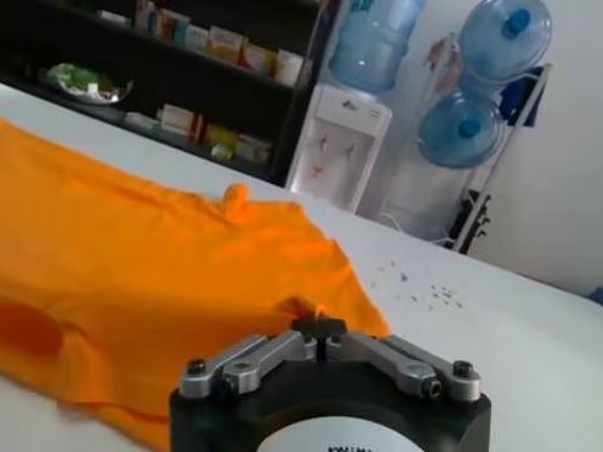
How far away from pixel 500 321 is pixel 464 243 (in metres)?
1.366

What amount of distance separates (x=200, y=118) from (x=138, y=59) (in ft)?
1.312

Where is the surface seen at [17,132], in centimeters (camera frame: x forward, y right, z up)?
(52.1, -36.8, 12.2)

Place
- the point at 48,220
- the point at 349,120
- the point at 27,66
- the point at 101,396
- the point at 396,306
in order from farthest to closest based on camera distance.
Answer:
the point at 27,66 → the point at 349,120 → the point at 396,306 → the point at 48,220 → the point at 101,396

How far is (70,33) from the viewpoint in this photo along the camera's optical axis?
187.6cm

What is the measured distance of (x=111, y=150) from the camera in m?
0.572

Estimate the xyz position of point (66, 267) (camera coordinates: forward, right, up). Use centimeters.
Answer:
(32.8, -19.2, -3.4)

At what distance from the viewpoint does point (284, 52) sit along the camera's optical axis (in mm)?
1595

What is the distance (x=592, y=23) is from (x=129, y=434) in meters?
1.945

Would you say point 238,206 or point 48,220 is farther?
point 238,206

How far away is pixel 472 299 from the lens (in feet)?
1.650

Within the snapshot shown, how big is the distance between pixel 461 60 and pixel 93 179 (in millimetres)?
1312

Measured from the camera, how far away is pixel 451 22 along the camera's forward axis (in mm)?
1601

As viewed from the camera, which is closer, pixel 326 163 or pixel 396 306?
pixel 396 306

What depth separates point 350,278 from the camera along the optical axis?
445mm

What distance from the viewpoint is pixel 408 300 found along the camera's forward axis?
455mm

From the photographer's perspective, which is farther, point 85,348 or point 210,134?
point 210,134

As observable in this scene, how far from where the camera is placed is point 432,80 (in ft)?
4.609

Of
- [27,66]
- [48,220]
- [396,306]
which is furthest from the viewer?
[27,66]

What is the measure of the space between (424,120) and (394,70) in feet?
0.684

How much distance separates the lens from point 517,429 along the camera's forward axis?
0.324 meters

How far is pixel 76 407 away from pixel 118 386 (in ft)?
0.084

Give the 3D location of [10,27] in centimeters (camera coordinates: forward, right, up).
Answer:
(191.9, -138.9, 94.5)
